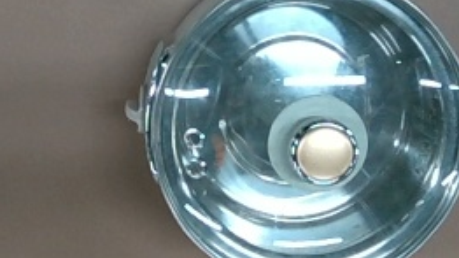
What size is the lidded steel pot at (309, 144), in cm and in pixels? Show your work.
True size ≈ 25.5 cm
Opposite edges: (207, 0), (410, 255)
Size in the image = sqrt((410 - 207)^2 + (255 - 0)^2) = 326 px
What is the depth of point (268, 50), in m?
0.602
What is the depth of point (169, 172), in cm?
51.8
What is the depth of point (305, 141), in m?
0.457
